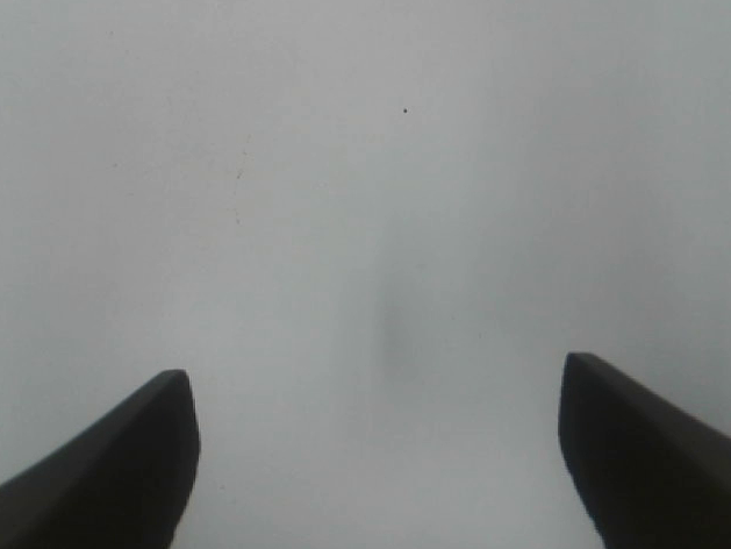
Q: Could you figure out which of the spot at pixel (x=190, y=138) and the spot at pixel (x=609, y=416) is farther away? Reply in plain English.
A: Of the spot at pixel (x=190, y=138) and the spot at pixel (x=609, y=416), the camera is farther from the spot at pixel (x=190, y=138).
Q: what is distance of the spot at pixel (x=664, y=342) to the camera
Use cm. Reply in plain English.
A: The spot at pixel (x=664, y=342) sits 27.5 centimetres from the camera.
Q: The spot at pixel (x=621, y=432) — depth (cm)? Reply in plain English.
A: Looking through the camera, the spot at pixel (x=621, y=432) is about 9.7 centimetres away.
